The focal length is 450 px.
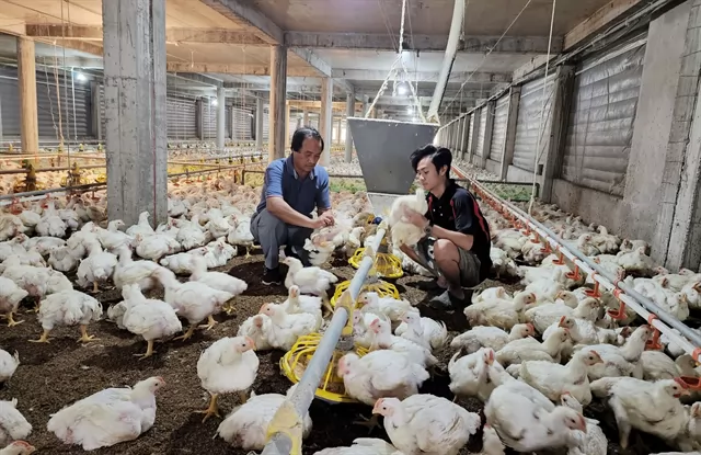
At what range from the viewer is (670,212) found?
4.67 m

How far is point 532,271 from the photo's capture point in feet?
14.1

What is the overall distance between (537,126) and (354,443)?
34.7ft

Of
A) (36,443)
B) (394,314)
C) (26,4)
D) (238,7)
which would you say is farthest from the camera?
(26,4)

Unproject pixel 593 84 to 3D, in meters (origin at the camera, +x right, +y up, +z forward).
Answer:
(4.31, 2.53, 7.95)

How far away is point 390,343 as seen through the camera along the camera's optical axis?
8.21ft

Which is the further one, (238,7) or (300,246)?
(238,7)

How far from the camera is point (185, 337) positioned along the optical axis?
3014 millimetres

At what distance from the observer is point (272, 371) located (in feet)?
8.73

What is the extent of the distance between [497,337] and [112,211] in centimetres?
433

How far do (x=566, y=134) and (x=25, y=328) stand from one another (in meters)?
9.24

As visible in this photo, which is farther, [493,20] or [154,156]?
[493,20]

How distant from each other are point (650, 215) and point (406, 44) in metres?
5.70

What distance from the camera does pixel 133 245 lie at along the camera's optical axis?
14.5 ft

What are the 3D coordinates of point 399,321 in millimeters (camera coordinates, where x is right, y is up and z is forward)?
(338, -654, 3107)

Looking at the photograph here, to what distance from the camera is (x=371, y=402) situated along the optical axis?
2150mm

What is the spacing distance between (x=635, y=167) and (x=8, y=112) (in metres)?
20.5

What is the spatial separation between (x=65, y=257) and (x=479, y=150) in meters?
19.6

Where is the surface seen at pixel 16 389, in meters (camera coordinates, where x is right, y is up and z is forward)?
(-1.75, -0.85, 2.35)

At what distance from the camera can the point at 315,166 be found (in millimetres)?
4270

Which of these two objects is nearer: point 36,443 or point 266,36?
point 36,443

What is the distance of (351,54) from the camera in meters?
12.6

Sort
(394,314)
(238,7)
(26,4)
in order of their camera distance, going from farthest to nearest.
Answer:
(26,4), (238,7), (394,314)
